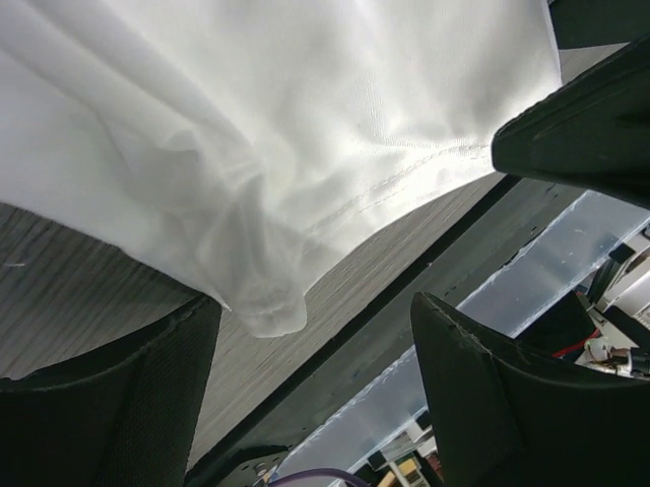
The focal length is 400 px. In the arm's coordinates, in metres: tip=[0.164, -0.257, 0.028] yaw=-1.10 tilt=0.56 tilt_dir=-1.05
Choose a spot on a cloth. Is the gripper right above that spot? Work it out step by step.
Cloth: pixel (234, 141)
Spot straight below the gripper: (314, 291)
Gap right in the picture ≈ -0.019 m
Gap up in the picture ≈ 0.073 m
Picture right, in the arm's axes = (cos(yaw), sin(yaw)) = (cos(-1.10), sin(-1.10)) = (0.454, -0.891)
Picture up, in the arm's axes = (-sin(yaw), cos(yaw)) = (0.891, 0.454)
Move = gap right × picture right + gap up × picture up = -0.019 × (0.454, -0.891) + 0.073 × (0.891, 0.454) = (0.056, 0.050) m
Goal = tip + move = (0.164, -0.257) + (0.056, 0.050) = (0.220, -0.207) m
Length of the move = √(0.056² + 0.050²) = 0.075 m
Lined up (within 0.02 m)? 0.075 ≥ 0.02, so no
